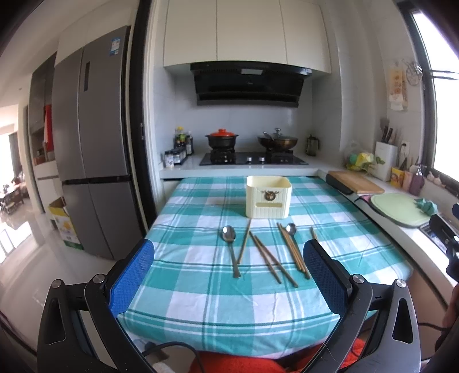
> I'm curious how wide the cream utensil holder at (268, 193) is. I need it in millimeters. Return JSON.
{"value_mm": 158}
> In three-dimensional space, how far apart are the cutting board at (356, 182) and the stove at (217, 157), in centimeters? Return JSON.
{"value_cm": 93.3}
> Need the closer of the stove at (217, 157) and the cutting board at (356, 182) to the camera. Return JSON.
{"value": "cutting board"}
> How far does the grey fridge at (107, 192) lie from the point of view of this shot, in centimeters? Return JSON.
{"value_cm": 104.4}
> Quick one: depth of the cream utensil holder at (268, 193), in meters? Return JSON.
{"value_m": 0.600}
